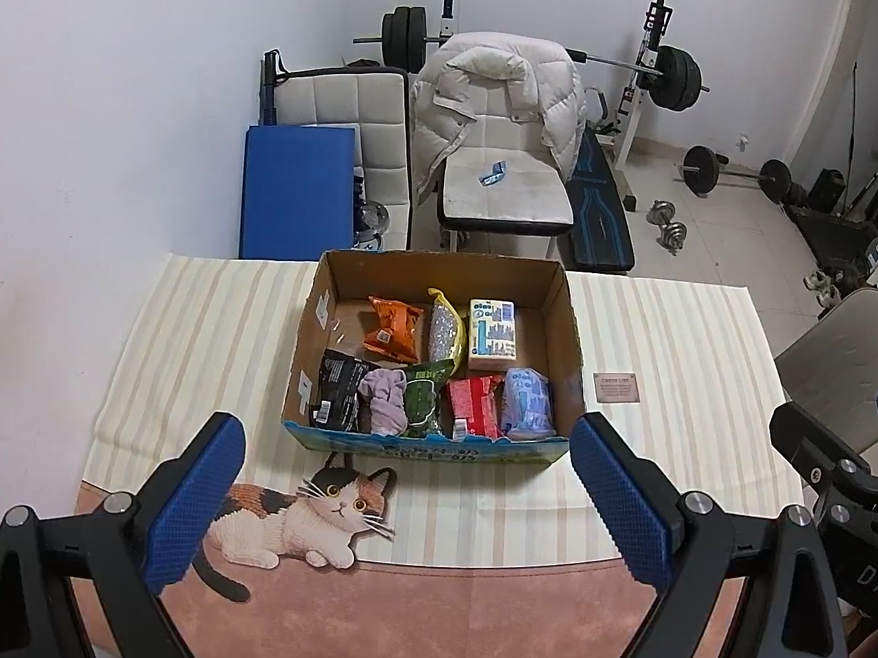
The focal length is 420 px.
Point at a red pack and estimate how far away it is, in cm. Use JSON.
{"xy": [471, 396], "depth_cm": 48.7}
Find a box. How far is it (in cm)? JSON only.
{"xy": [336, 317], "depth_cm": 59.4}
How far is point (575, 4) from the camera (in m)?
1.472
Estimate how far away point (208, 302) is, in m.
0.626
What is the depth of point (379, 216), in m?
1.138
